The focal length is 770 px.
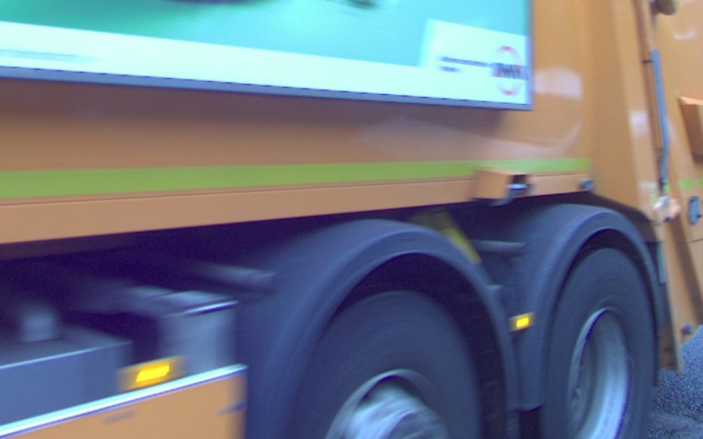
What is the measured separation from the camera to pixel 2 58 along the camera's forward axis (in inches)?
43.4

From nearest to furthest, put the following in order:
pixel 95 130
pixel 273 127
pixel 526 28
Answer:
pixel 95 130 → pixel 273 127 → pixel 526 28

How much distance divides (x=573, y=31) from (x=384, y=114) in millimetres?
1265

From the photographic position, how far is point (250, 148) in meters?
1.90

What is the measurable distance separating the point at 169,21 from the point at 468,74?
4.32 ft

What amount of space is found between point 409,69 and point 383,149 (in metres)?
0.25

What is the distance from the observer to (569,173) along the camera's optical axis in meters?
3.28

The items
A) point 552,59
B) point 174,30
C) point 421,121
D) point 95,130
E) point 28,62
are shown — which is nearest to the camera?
point 28,62

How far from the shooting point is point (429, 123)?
2.55m

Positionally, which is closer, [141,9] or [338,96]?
[141,9]

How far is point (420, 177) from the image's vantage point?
256 centimetres

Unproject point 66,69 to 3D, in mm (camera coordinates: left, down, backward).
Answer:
(468, -237, -1197)

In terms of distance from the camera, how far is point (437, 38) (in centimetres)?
221

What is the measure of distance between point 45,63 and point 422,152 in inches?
59.0

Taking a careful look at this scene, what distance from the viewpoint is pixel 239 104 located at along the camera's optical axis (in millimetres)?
1576

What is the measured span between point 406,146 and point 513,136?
1.96ft

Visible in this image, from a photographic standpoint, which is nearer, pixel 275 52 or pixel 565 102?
pixel 275 52

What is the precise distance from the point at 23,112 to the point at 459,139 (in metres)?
1.62

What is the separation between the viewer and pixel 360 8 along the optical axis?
173 cm

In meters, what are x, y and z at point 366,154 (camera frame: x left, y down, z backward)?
(-0.04, -0.18, -2.21)

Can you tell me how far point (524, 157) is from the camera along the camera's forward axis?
2.82 meters

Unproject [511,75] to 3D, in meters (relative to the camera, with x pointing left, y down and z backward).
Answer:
(-0.53, -0.47, -2.69)

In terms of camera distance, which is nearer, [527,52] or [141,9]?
[141,9]
